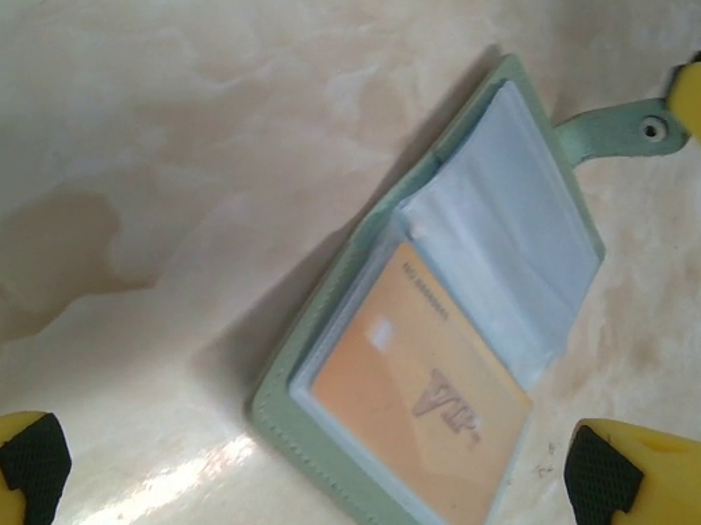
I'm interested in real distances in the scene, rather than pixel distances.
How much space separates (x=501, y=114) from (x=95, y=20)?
5.21 inches

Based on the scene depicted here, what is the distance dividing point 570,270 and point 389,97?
4.33 inches

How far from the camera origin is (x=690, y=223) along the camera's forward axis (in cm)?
31.2

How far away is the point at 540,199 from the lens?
20.6 centimetres

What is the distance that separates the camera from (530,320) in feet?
0.680

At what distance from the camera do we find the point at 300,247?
0.492 ft

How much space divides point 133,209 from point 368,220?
71mm

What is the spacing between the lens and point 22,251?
0.349 feet

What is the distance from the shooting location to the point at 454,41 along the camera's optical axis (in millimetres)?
187

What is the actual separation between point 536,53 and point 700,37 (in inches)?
6.49

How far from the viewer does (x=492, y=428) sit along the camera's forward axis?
18.2 centimetres

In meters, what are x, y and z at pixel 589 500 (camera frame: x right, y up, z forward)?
(0.039, -0.039, 0.091)

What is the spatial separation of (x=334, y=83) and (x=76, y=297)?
9.2cm

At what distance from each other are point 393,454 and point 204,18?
12.8cm

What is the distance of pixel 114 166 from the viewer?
11.7 centimetres

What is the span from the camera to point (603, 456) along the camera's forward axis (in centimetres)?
8.7

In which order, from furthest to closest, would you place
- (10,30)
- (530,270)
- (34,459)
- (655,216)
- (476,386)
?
1. (655,216)
2. (530,270)
3. (476,386)
4. (10,30)
5. (34,459)

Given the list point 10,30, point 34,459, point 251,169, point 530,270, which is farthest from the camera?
point 530,270

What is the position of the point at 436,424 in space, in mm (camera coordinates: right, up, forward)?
(26, -50, 166)

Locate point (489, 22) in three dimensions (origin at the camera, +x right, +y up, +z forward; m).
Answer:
(0.051, 0.089, 0.198)

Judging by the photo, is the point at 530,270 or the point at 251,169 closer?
the point at 251,169

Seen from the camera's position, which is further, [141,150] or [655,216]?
[655,216]

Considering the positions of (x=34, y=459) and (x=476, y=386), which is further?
(x=476, y=386)
